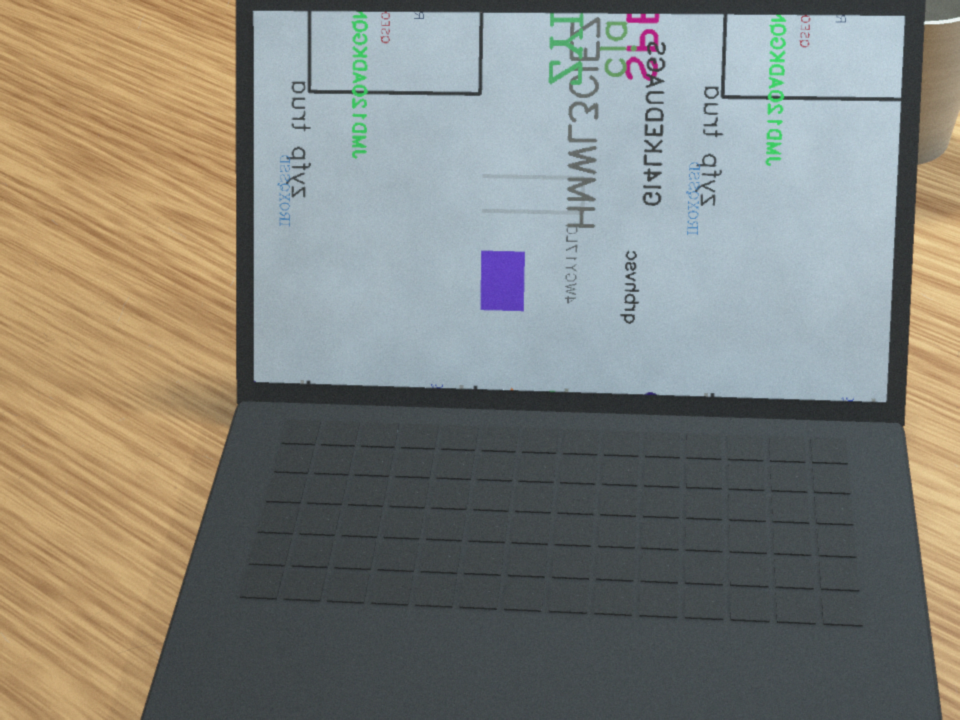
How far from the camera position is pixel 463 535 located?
739 millimetres

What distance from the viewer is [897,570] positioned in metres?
0.71

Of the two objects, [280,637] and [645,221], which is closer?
[280,637]

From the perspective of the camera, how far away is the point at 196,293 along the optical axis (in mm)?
897

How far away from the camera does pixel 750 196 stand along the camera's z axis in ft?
2.54

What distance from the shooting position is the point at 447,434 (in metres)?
0.79

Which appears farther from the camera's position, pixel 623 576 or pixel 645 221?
pixel 645 221

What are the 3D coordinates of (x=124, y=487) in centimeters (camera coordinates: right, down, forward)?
(-16.8, 6.0, 78.9)

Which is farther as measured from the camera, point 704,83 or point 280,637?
point 704,83

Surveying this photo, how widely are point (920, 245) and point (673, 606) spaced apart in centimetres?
30.1

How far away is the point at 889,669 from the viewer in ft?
2.21

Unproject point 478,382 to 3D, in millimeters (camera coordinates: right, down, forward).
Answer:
(-1, 11, 798)

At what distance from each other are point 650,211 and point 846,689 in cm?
24.0

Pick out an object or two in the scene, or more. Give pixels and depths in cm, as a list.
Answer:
- laptop (566, 368): 79.2 cm

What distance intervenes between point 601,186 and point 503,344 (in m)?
0.09

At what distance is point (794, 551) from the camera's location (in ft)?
2.37

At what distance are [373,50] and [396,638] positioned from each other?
0.28m

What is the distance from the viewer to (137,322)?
34.68 inches
